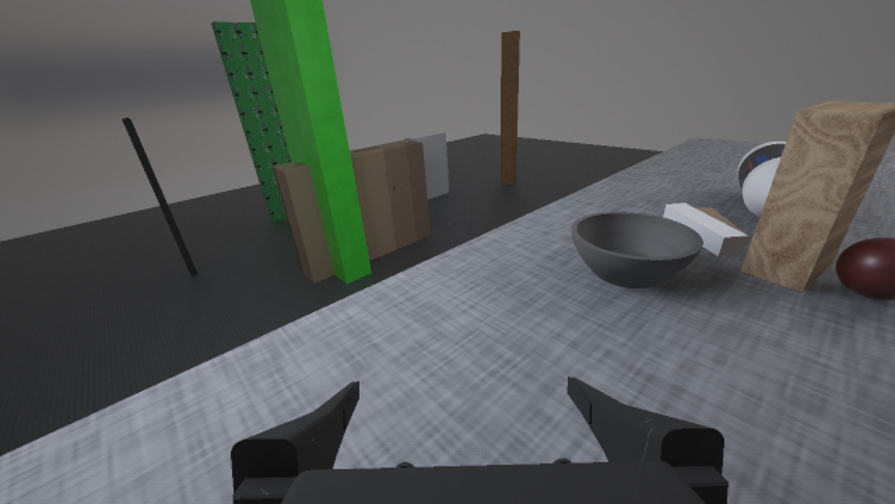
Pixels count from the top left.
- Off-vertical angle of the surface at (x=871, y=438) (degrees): 90
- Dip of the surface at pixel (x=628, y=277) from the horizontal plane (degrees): 55
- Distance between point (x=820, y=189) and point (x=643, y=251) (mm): 114
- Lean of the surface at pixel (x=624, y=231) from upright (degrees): 29
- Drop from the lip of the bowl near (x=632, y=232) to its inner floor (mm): 30
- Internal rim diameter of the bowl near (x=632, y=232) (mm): 85
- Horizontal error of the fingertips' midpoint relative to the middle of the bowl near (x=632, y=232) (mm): 212
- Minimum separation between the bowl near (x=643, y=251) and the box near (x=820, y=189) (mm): 41
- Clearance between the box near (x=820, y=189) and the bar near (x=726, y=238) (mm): 13
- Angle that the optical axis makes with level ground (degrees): 27
